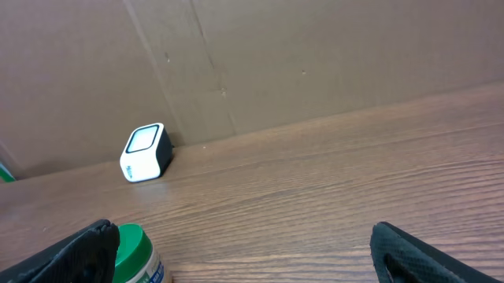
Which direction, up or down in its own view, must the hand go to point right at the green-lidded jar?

down

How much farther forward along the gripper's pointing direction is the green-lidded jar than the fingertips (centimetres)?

~10.6 centimetres

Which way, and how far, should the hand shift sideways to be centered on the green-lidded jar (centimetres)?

left 11.2 centimetres

